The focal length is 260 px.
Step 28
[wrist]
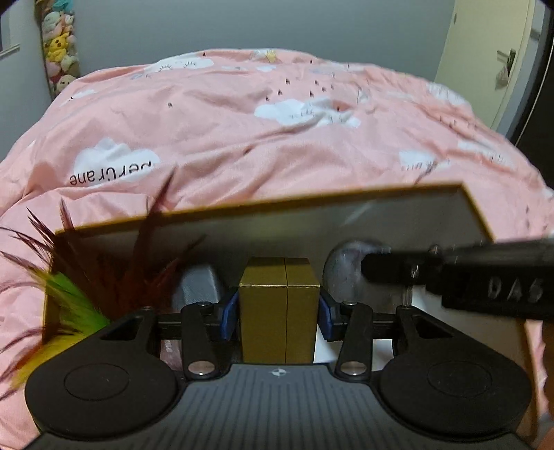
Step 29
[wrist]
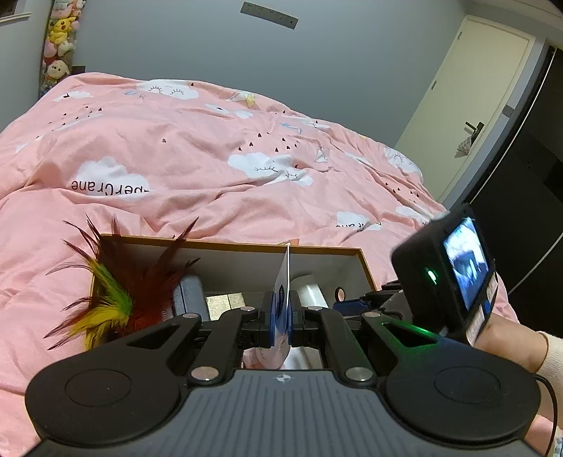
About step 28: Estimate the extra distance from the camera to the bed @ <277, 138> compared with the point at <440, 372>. 0.313 m.
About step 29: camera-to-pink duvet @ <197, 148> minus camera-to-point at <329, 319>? 0.403 m.
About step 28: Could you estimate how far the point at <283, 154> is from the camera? 0.335 m.
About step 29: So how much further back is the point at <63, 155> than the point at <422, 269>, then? 0.176 m.
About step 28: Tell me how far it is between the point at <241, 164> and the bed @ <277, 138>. 0.079 m.
